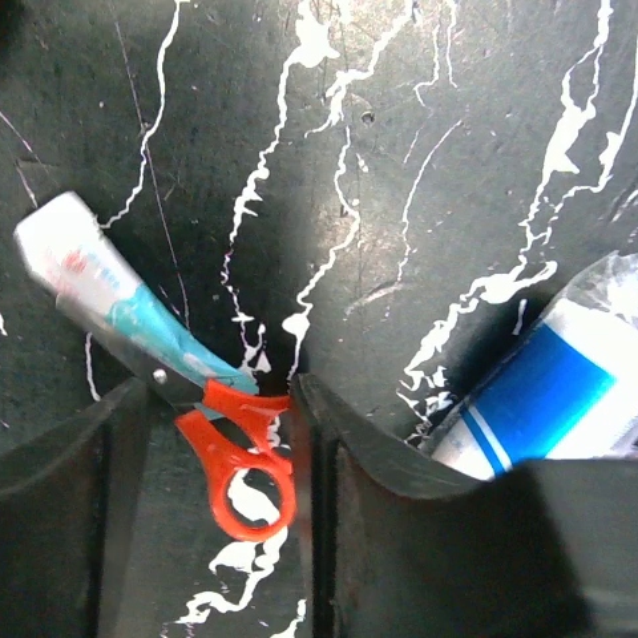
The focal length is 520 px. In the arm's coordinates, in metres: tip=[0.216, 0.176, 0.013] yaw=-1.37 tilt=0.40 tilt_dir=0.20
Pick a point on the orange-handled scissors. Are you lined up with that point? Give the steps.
Orange-handled scissors: pixel (251, 412)
Going straight down, the gripper lands at: (219, 382)
Offset right in the image ~ 0.009 m
Offset up in the image ~ -0.007 m
Image right, in the arm's axes = (cos(yaw), sin(yaw)) = (cos(-1.37), sin(-1.37)) = (0.199, -0.980)
Image up, in the arm's axes = (-sin(yaw), cos(yaw)) = (0.980, 0.199)
Move = offset right * image right + offset up * image up = 0.009 * (0.199, -0.980) + (-0.007) * (0.980, 0.199) = (-0.005, -0.010) m
New position = tip + move = (0.216, 0.176) + (-0.005, -0.010) = (0.211, 0.166) m
Distance to move = sqrt((-0.005)**2 + (-0.010)**2) = 0.011 m
Lined up (within 0.02 m)? 0.011 < 0.02, so yes
